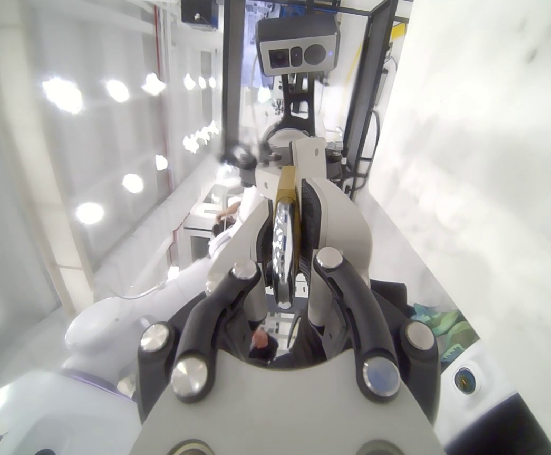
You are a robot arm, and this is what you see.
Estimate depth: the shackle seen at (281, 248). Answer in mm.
95 millimeters.

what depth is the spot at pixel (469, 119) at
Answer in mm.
It's 233 millimeters away.

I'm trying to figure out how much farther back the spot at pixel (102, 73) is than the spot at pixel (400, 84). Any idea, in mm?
Something like 3140 millimeters.

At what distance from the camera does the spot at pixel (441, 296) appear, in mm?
1091 millimeters, roughly.

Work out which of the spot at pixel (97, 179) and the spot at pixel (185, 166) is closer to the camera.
The spot at pixel (97, 179), by the look of it.

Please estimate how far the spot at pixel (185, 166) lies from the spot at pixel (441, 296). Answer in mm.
They're about 5441 millimeters apart.

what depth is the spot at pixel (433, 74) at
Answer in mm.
292 millimeters from the camera.

